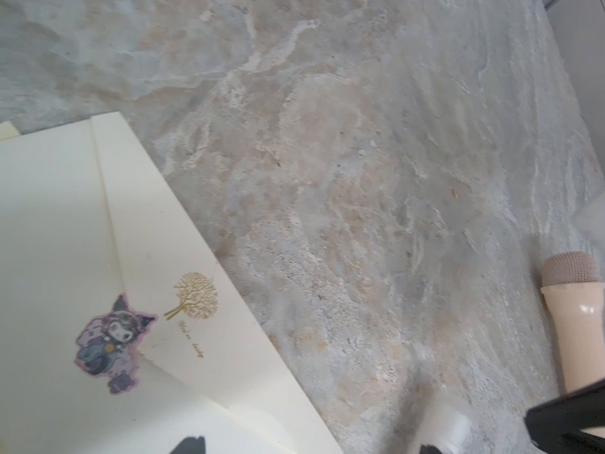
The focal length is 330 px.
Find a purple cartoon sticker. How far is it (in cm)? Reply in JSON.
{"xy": [114, 344], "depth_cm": 15.7}
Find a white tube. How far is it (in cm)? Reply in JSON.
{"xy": [444, 430], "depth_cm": 24.1}
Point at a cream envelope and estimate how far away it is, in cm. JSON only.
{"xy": [5, 265], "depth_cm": 14.6}
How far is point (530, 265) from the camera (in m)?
0.340
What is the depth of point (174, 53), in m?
0.208
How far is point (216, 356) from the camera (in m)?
0.178
